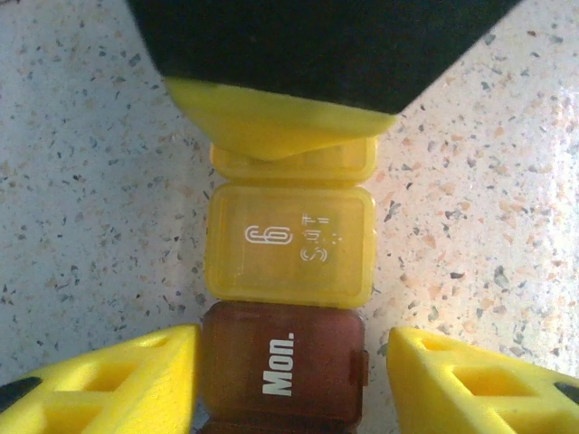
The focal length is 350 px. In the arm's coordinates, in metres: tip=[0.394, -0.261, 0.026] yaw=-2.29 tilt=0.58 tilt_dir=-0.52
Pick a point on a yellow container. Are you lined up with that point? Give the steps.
Yellow container: at (292, 246)
Where the gripper would land: (294, 345)
Error right in the image ≈ 0.001 m
Error up in the image ≈ 0.026 m
Image right, in the arm's axes = (cos(yaw), sin(yaw)) = (cos(-2.29), sin(-2.29)) = (-0.659, -0.752)
Image up, in the arm's axes = (-sin(yaw), cos(yaw)) = (0.752, -0.659)
Move = error right × image right + error up × image up = 0.001 × (-0.659, -0.752) + 0.026 × (0.752, -0.659) = (0.019, -0.018) m
Goal = tip + move = (0.394, -0.261) + (0.019, -0.018) = (0.413, -0.279) m
Length of the move = √(0.019² + (-0.018)²) = 0.026 m
Lined up (within 0.02 m)? 0.026 ≥ 0.02, so no
